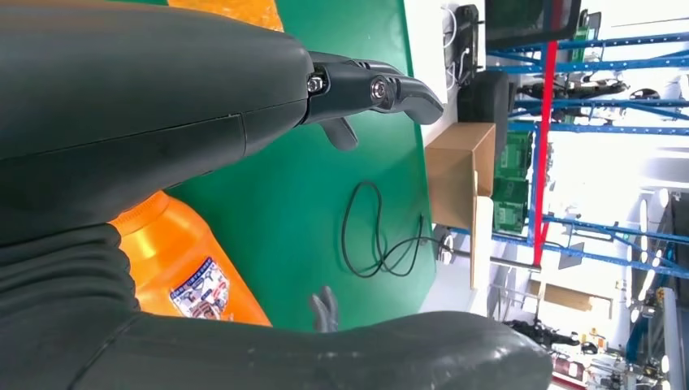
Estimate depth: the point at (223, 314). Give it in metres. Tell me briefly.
Relative to the camera, the point at (223, 314) sits at a depth of 0.321m.
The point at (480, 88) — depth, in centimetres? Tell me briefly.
The distance from the camera to the point at (480, 88) is 92.8cm.
